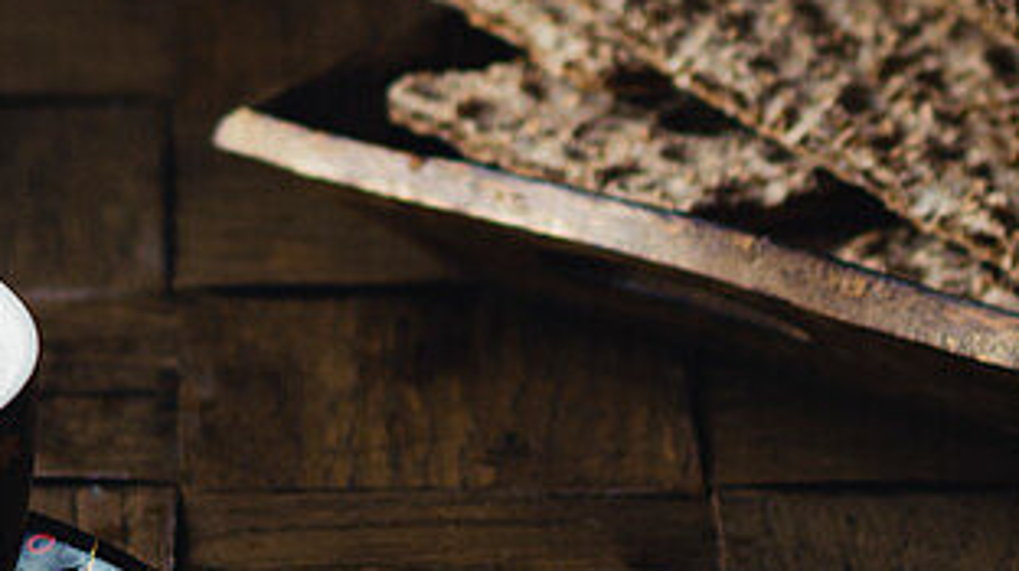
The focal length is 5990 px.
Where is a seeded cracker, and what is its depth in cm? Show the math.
Position in the image: (599, 138)
Edges: (390, 92), (814, 187)
Apparent size = √((814 - 390)² + (187 - 92)²) = 435 px
Real size ≈ 6.8 cm
Distance = focal length × real size / apparent size = 5990 × 6.8 / 435 = 93.6 cm
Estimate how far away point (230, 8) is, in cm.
109.0
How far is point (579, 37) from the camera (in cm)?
96.9
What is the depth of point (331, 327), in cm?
94.3
